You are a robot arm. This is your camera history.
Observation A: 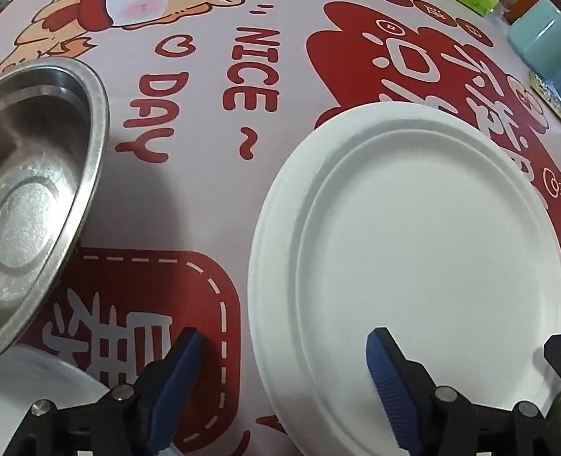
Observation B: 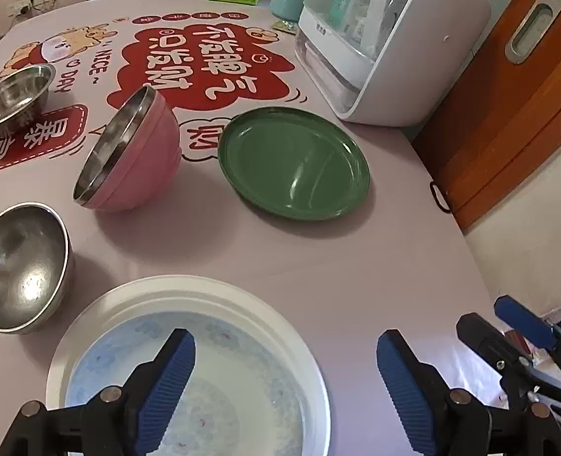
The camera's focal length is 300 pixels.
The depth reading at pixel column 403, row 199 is 368 mm.
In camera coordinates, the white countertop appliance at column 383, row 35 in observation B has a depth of 294 mm.
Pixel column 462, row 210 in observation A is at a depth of 148 mm.
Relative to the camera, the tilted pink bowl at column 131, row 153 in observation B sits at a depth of 196 mm.
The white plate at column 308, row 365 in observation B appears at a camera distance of 220 mm.
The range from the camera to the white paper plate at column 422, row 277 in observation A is 129 mm.
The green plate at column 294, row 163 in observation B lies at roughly 344 mm from the camera.
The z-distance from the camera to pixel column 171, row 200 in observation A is 128 mm.
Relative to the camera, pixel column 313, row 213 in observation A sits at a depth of 125 mm.
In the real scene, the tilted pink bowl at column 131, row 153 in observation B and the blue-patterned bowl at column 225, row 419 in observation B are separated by 210 mm, point to point.
